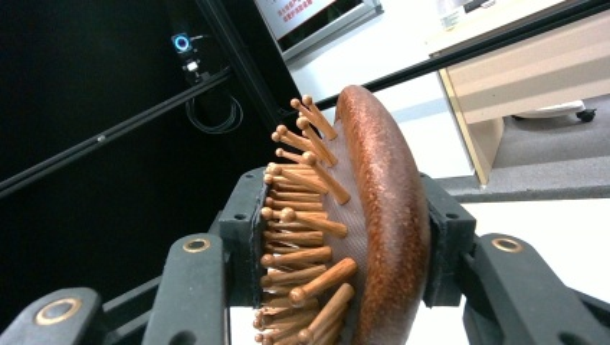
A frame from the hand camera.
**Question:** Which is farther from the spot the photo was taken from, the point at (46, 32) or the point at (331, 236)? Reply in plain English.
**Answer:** The point at (46, 32) lies farther out.

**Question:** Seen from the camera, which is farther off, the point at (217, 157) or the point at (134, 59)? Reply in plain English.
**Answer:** The more distant is the point at (217, 157).

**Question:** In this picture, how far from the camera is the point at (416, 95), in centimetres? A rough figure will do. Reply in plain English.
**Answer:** Maybe 141 cm.

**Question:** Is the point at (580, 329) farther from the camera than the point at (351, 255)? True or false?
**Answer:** False

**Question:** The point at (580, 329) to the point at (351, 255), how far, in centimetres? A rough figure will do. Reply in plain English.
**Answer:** Approximately 4 cm.

